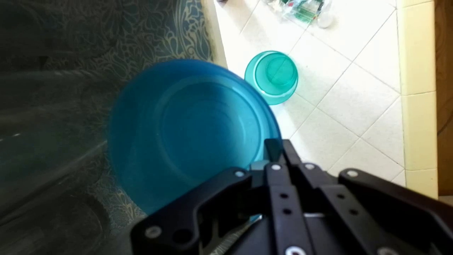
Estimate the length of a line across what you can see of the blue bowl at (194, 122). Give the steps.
Actual size ≈ 11.4 cm
Edge pixels: (110, 159), (255, 90)
Size in pixels = sqrt((255 - 110)^2 + (159 - 90)^2) = 161 px
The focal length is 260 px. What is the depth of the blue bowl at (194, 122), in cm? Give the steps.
Depth = focal length * actual size / size in pixels = 260 * 11.4 / 161 = 18.4 cm
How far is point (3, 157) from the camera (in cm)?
13.6
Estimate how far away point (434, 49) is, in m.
0.45
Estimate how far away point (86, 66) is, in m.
0.23
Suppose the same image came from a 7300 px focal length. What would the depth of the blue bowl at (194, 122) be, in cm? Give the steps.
Depth = focal length * actual size / size in pixels = 7300 * 11.4 / 161 = 516.9 cm
